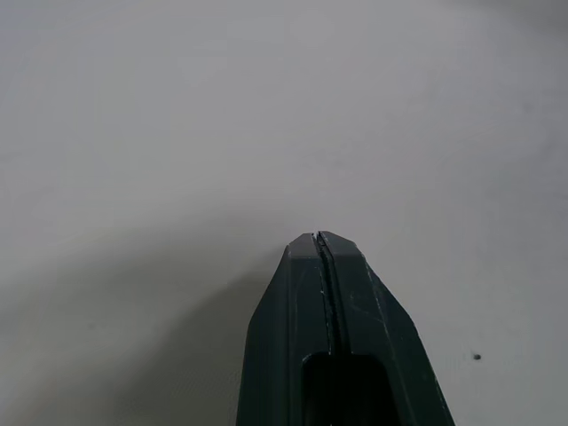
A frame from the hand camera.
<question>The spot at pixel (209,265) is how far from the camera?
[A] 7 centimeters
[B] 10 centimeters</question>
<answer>B</answer>
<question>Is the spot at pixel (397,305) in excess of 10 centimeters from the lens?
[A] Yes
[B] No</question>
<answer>B</answer>
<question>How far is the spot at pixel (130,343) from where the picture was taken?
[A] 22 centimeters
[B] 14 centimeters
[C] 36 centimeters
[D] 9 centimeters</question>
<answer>D</answer>
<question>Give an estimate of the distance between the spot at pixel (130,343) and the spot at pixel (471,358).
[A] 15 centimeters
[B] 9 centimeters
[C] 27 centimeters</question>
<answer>B</answer>
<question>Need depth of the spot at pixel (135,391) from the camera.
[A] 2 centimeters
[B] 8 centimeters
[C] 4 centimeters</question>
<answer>B</answer>
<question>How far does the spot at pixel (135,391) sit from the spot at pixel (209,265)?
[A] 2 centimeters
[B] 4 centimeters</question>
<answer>B</answer>
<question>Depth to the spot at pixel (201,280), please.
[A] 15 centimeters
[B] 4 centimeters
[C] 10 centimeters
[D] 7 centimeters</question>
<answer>C</answer>
